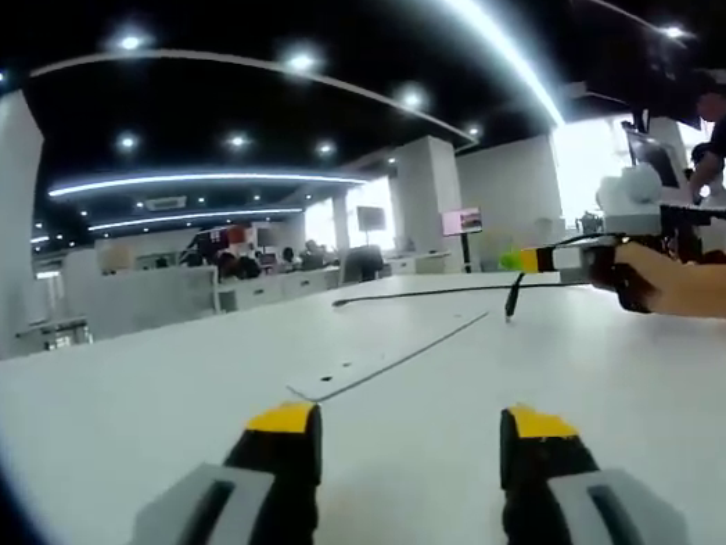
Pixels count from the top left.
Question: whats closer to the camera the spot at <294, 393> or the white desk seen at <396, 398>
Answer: white desk seen at <396, 398>

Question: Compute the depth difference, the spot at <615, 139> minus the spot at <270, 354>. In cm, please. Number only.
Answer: 227.4

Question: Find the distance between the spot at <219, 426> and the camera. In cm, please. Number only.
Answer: 18.3

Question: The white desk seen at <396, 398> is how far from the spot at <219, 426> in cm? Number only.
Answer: 14.2

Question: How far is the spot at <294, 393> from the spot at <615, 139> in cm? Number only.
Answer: 473.6

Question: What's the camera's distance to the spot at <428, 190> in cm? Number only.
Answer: 403.5

